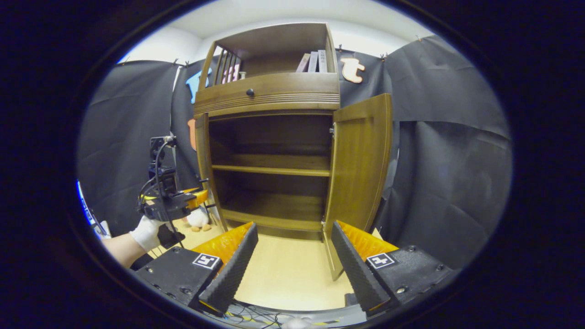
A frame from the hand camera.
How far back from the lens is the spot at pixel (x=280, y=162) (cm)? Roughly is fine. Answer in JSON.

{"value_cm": 63}

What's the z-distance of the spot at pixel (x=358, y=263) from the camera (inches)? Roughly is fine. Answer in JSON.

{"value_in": 3}

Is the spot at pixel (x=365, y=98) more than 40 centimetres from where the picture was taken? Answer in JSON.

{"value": true}

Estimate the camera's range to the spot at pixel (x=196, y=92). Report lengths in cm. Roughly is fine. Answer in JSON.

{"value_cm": 43}

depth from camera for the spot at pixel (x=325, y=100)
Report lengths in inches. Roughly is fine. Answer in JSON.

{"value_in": 16}

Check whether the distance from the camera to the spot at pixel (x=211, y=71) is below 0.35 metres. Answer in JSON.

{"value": false}

